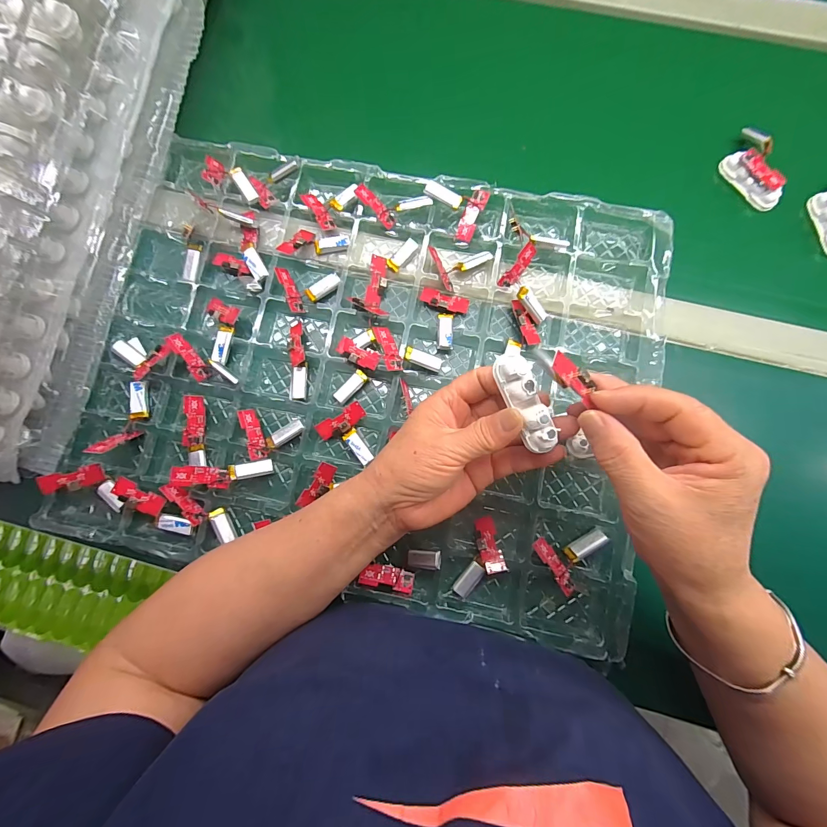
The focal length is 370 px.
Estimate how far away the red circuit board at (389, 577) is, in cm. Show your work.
Edges: (359, 574), (413, 587)
True size: about 4.5 cm
Size in pixels = sqrt((413 - 359)^2 + (587 - 574)^2) = 56 px
Distance = focal length * true size / size in pixels = 370 * 4.5 / 56 = 29.7 cm
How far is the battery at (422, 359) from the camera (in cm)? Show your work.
Edges: (404, 352), (441, 367)
True size: about 3.5 cm
Size in pixels = sqrt((441 - 404)^2 + (367 - 352)^2) = 40 px
Distance = focal length * true size / size in pixels = 370 * 3.5 / 40 = 32.4 cm
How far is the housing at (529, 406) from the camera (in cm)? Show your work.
Edges: (506, 353), (545, 453)
True size: about 6.3 cm
Size in pixels = sqrt((545 - 506)^2 + (453 - 353)^2) = 107 px
Distance = focal length * true size / size in pixels = 370 * 6.3 / 107 = 21.8 cm
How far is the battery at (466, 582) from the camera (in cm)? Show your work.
Edges: (481, 565), (456, 595)
True size: about 3.2 cm
Size in pixels = sqrt((481 - 456)^2 + (595 - 565)^2) = 39 px
Distance = focal length * true size / size in pixels = 370 * 3.2 / 39 = 30.4 cm
